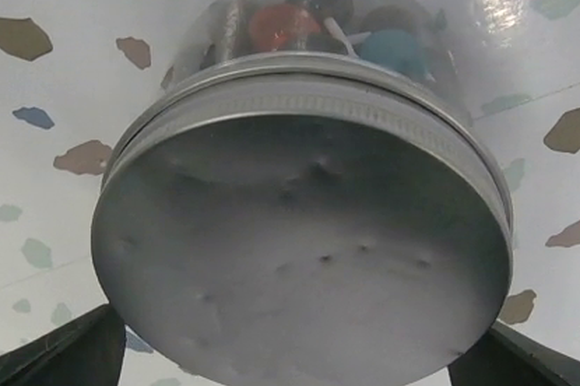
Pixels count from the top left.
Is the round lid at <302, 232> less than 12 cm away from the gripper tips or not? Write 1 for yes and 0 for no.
1
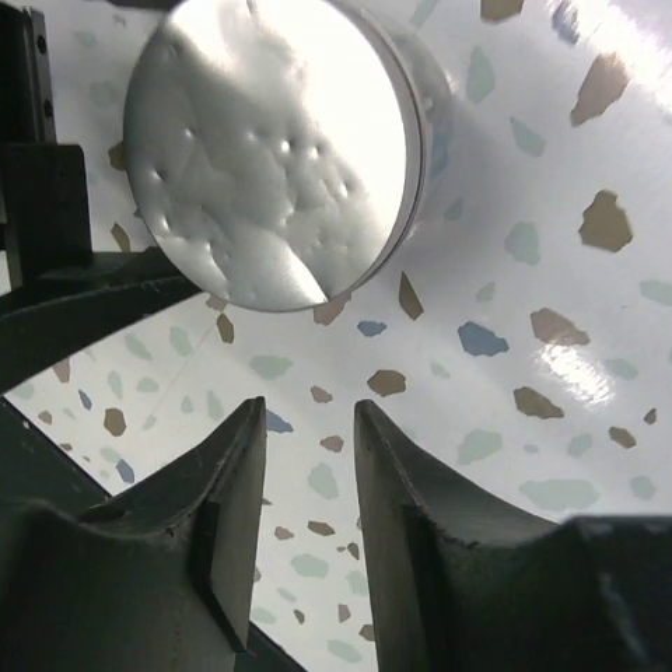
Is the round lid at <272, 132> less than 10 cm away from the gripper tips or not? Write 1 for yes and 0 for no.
1
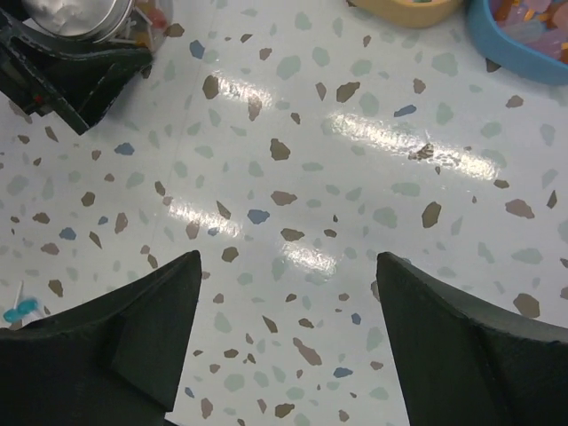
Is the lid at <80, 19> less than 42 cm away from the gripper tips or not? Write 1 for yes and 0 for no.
1
